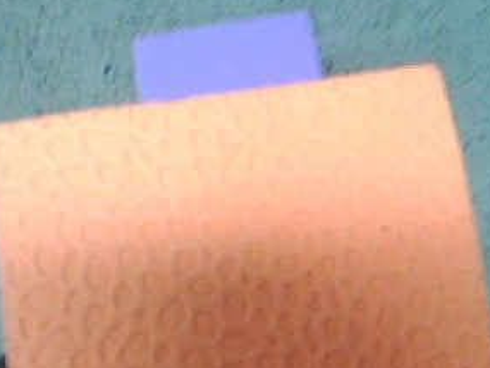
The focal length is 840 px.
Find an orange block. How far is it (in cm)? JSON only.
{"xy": [250, 320], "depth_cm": 9.5}
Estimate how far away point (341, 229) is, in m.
0.10
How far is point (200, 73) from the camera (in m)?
0.27
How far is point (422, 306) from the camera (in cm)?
9.6
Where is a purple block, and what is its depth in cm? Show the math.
Location: (265, 50)
Opposite edges: (136, 69), (315, 44)
Span in pixels = √((315 - 136)² + (69 - 44)²) = 181 px
True span ≈ 5.9 cm
Distance from the camera = focal length × true span / span in pixels = 840 × 5.9 / 181 = 27.4 cm
